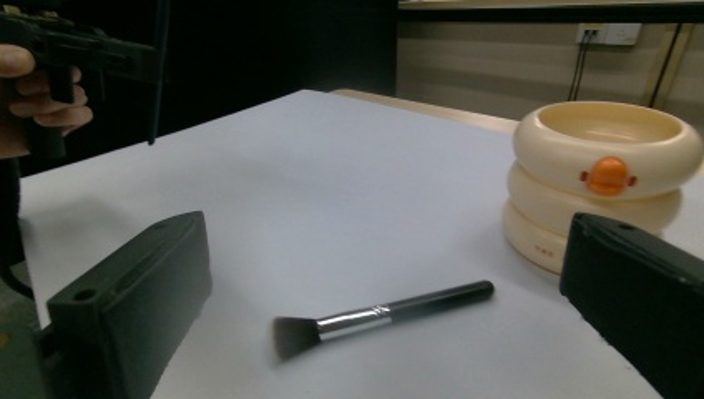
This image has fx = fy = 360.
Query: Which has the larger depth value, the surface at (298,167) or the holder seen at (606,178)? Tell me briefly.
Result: The more distant is the surface at (298,167).
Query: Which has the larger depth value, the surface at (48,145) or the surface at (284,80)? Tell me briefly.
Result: The more distant is the surface at (284,80).
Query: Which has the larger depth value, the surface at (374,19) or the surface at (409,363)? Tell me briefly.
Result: The more distant is the surface at (374,19).
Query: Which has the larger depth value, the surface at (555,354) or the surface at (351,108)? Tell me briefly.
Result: The more distant is the surface at (351,108).
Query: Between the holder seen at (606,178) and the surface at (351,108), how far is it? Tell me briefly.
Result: That's roughly 0.454m.
